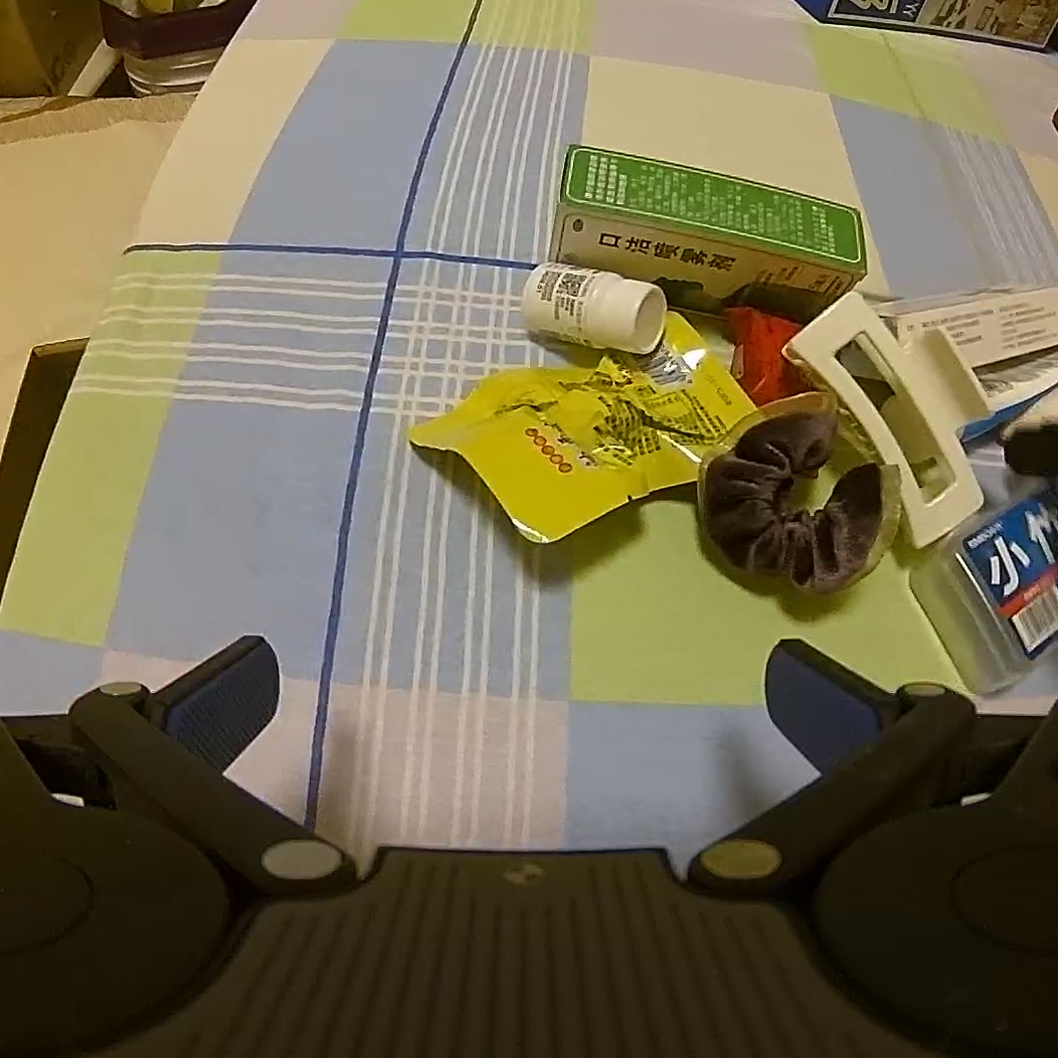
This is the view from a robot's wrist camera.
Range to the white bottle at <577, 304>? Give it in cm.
25.7 cm
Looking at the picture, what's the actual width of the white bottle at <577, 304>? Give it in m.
0.026 m
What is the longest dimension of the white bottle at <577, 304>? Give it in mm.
51 mm
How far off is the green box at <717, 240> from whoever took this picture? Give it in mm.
248 mm
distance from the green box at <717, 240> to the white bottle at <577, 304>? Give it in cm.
5.4 cm
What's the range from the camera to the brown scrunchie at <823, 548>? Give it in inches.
8.2 in
